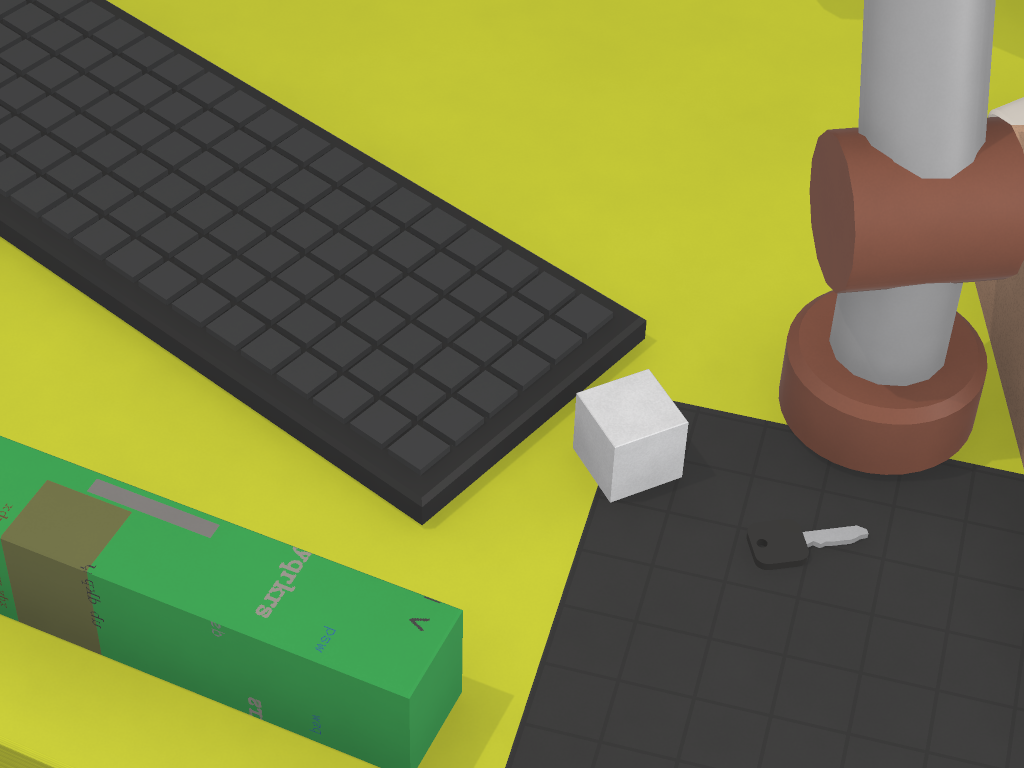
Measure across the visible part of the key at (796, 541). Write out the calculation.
Real span ≈ 4.4 cm
Endpoints: (749, 547), (867, 533)
Apparent span = √((867 - 749)² + (547 - 533)²) = 119 px
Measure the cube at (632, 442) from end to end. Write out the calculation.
Real span ≈ 4.2 cm
Endpoints: (611, 381), (649, 488)
Apparent span = √((649 - 611)² + (488 - 381)²) = 114 px
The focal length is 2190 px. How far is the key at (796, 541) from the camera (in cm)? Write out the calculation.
Distance = focal length × real span / apparent span = 2190 × 4.4 / 119 = 81.0 cm
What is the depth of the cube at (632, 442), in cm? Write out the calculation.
Distance = focal length × real span / apparent span = 2190 × 4.2 / 114 = 80.7 cm
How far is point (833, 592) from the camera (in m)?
0.78
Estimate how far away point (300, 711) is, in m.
0.72
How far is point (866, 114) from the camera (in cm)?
74.3
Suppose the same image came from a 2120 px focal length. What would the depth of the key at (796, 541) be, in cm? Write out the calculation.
Distance = focal length × real span / apparent span = 2120 × 4.4 / 119 = 78.4 cm
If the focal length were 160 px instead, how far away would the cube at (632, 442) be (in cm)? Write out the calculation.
Distance = focal length × real span / apparent span = 160 × 4.2 / 114 = 5.9 cm
